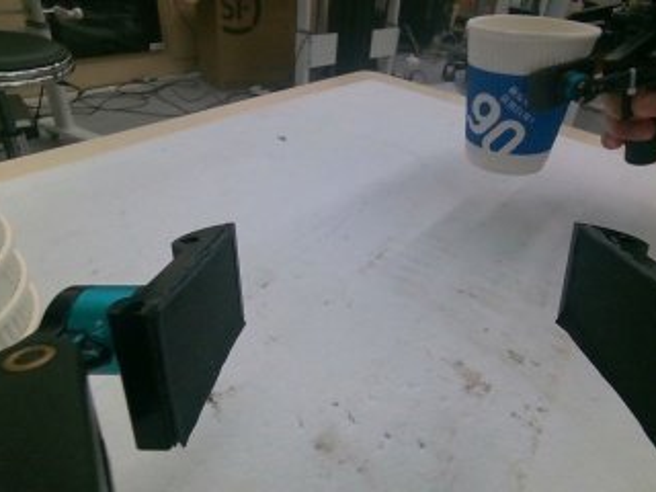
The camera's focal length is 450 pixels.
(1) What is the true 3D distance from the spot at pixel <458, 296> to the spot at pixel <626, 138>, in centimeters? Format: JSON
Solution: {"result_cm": 18.6}
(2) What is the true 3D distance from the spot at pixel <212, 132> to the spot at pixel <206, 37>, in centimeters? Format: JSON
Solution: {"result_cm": 232.8}
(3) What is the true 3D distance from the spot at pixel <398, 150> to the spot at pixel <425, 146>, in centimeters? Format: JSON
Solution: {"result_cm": 3.4}
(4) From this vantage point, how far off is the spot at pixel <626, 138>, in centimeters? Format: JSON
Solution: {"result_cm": 30.5}
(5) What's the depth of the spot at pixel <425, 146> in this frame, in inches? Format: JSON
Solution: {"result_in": 17.2}
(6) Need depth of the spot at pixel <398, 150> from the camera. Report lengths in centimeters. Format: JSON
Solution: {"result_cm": 42.1}
